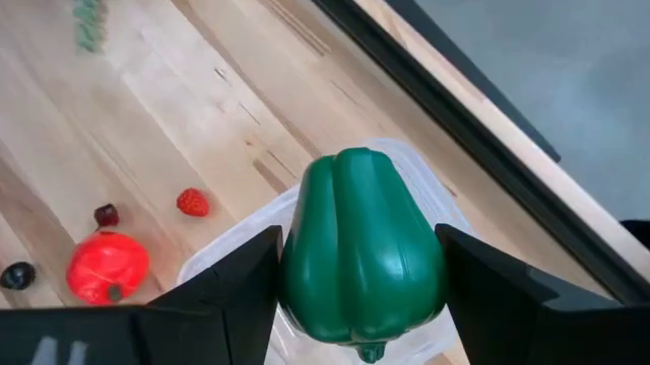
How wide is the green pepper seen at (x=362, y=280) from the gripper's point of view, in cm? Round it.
4 centimeters.
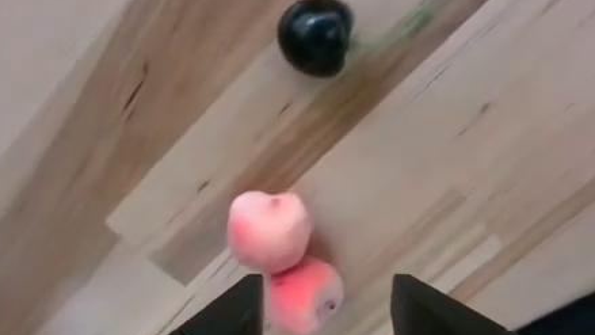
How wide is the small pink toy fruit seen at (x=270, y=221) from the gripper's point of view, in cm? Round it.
3 centimeters.
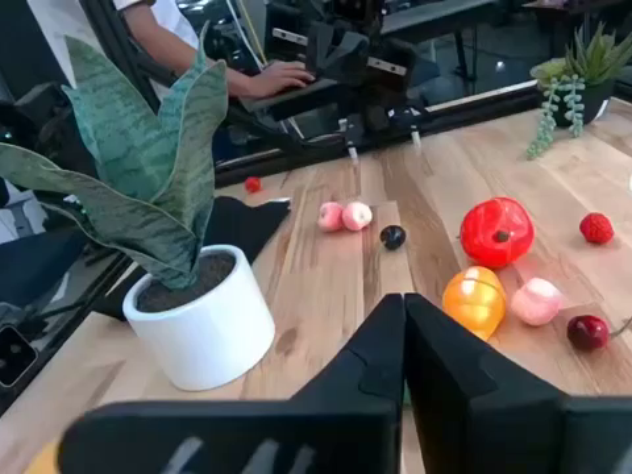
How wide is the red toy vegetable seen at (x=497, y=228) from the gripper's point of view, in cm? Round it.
6 centimeters.
